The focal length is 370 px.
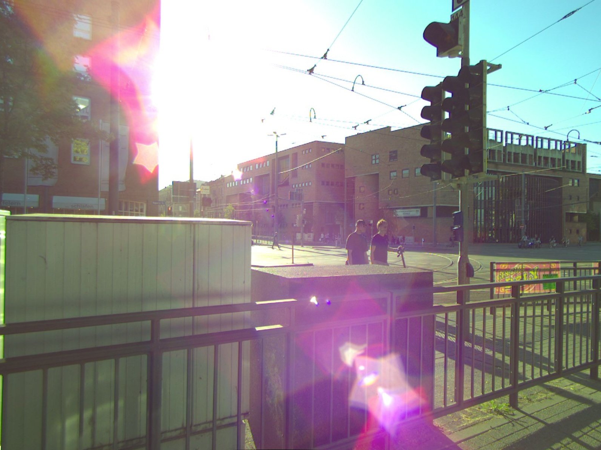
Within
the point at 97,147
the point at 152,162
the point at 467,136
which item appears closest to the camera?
the point at 467,136

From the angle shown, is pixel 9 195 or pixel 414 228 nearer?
pixel 9 195

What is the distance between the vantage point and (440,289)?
10257mm

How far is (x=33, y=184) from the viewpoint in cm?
2296

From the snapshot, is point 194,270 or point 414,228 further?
point 414,228

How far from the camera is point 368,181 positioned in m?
74.4

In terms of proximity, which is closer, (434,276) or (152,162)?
(434,276)

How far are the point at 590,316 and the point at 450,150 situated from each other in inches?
171

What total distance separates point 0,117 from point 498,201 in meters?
71.3

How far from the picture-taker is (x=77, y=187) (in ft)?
80.0

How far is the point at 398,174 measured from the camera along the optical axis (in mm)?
68583

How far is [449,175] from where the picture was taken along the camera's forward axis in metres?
5.21

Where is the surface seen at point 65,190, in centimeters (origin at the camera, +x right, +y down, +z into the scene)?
(-1577, -220, 2398)

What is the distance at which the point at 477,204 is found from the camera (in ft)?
220

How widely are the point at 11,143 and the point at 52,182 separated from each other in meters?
15.4

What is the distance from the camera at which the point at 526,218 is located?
68216mm

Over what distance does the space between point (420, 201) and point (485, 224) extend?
40.9ft

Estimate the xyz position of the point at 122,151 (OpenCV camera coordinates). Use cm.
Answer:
(-1070, -424, 2163)

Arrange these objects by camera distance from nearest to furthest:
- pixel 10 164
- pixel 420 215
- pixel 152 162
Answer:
pixel 10 164
pixel 152 162
pixel 420 215

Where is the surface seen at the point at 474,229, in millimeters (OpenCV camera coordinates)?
(30495, 801, 66996)

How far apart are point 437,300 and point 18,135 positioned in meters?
12.3

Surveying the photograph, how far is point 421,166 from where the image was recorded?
5.31 meters

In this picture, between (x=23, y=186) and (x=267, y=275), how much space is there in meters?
19.6
